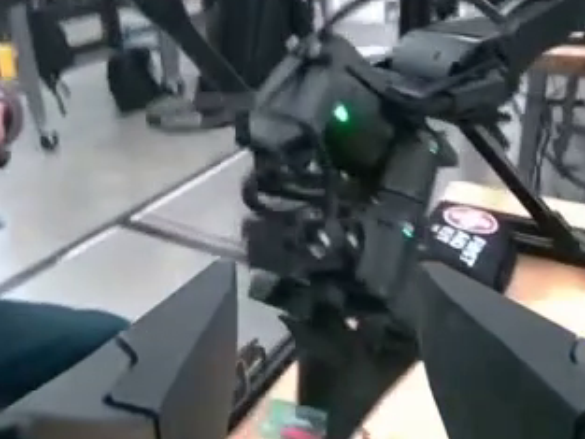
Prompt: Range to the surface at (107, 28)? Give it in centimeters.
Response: 394.5 centimeters

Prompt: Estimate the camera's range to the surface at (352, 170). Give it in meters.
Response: 0.378 meters

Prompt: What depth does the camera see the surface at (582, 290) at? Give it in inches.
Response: 29.2 inches

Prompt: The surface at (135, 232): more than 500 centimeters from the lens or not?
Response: nope

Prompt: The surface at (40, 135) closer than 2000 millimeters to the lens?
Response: nope

